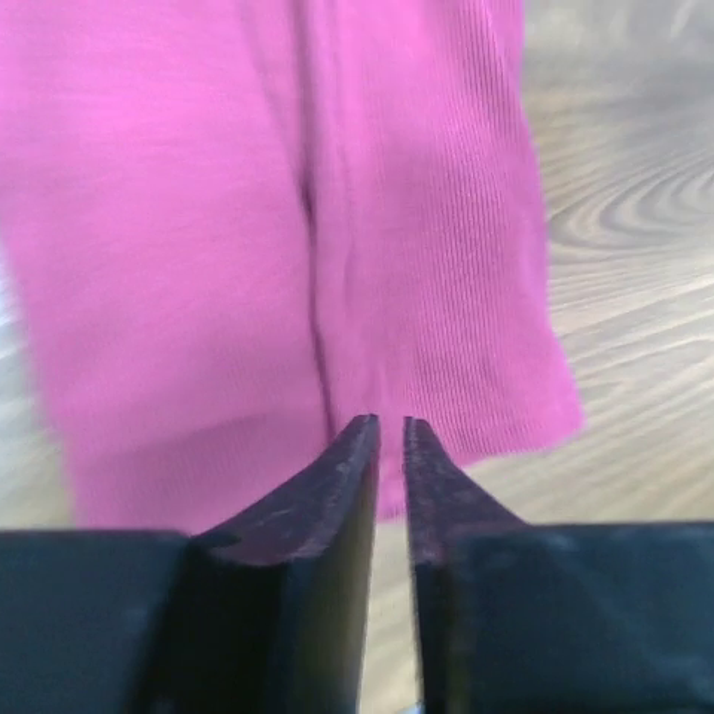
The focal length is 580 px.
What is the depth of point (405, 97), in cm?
17.7
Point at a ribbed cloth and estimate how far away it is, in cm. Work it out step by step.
Pixel: (268, 214)
Endpoints: (12, 279), (542, 202)
Size in pixels = √((542 - 12)² + (279 - 202)²) = 536 px
True size ≈ 16.3 cm
Distance = focal length · true size / size in pixels = 580 · 16.3 / 536 = 17.6 cm
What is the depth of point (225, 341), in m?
0.17
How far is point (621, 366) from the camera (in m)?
0.26
